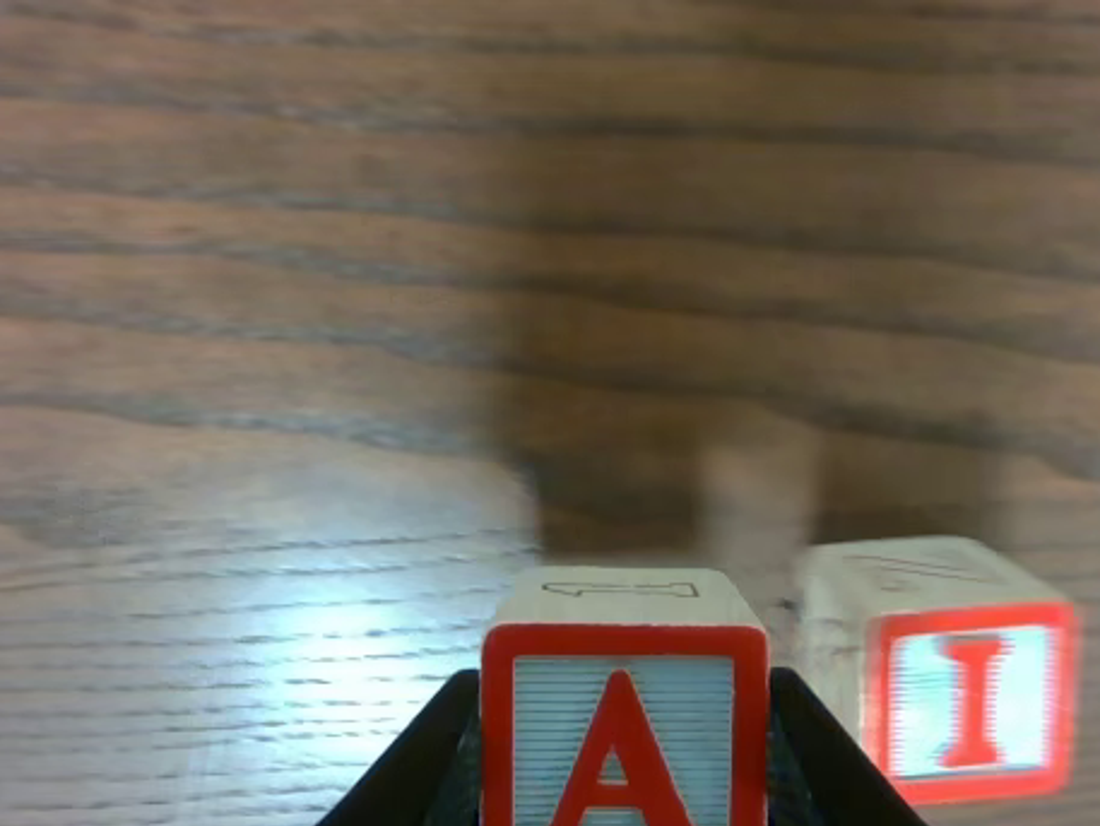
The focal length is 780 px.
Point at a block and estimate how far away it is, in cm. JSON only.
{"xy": [624, 649], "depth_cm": 8.0}
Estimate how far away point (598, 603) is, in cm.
8.8
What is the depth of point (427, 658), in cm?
13.5
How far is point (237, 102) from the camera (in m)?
0.12
